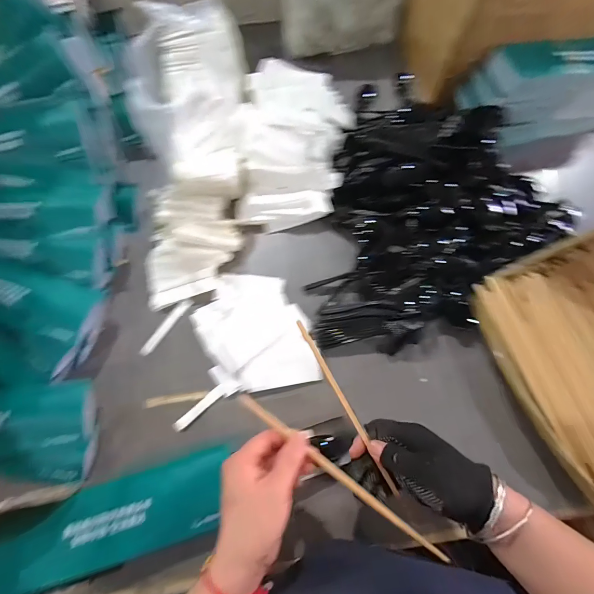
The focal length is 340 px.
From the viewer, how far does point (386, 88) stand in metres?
0.651

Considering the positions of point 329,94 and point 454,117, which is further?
point 329,94

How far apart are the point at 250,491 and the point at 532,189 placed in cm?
62.1

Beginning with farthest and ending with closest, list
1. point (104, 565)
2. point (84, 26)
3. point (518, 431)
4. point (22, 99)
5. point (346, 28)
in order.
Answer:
point (346, 28), point (84, 26), point (22, 99), point (518, 431), point (104, 565)

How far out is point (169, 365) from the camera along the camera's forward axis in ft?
1.559

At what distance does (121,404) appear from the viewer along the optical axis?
17.44 inches

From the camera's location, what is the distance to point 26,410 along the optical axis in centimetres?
41.9

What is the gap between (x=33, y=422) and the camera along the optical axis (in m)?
0.418

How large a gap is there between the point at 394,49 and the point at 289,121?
35.2 centimetres

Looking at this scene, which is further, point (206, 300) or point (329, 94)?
point (329, 94)

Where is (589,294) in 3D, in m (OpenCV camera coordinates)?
(0.404, -0.004, 0.470)

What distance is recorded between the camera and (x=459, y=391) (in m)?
0.463

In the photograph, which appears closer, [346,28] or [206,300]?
[206,300]

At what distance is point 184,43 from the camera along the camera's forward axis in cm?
47.5

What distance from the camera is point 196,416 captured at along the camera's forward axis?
0.438m

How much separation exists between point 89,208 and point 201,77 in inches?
9.85

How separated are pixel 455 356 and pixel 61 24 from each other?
30.25 inches

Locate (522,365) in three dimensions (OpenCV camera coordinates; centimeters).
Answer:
(28.3, 8.6, 42.6)

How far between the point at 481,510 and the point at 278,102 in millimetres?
621

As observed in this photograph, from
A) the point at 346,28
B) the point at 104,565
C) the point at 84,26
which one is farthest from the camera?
the point at 346,28

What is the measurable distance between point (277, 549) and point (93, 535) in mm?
218

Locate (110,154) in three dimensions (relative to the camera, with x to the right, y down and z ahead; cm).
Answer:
(-28.1, -21.4, 51.1)

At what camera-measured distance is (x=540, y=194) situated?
56.9 centimetres
